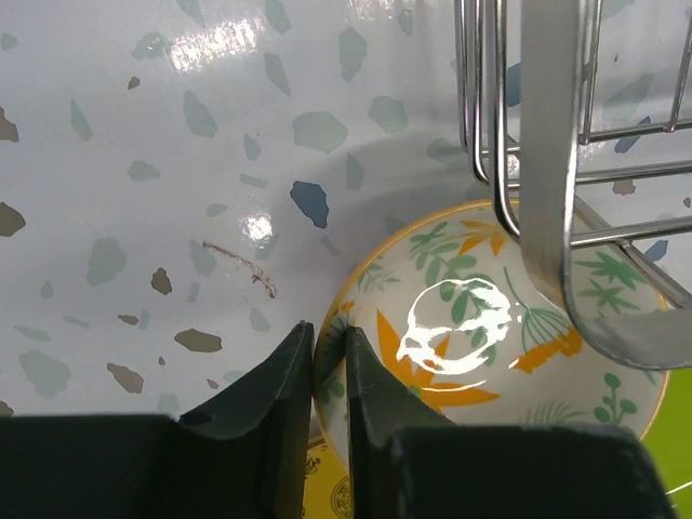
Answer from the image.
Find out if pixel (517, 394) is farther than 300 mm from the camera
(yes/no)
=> No
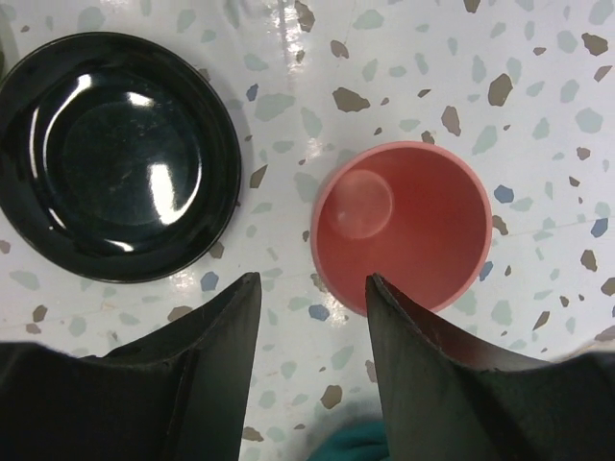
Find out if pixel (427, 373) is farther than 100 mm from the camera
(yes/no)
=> No
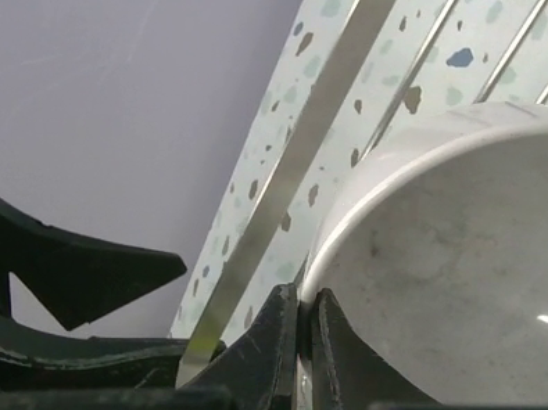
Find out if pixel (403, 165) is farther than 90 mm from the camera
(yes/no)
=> Yes
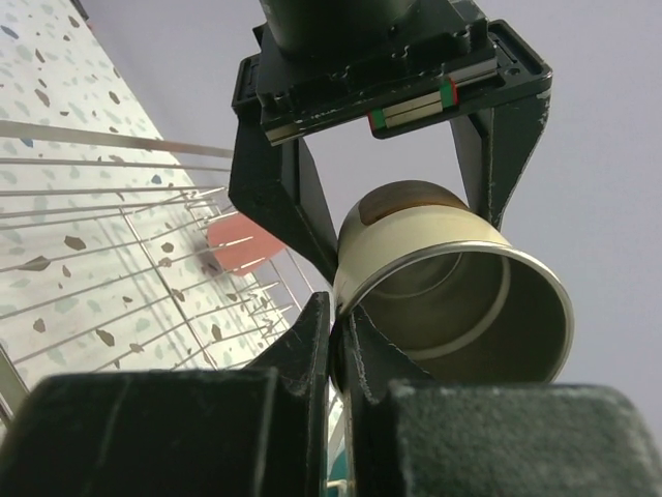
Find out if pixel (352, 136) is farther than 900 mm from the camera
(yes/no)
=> No
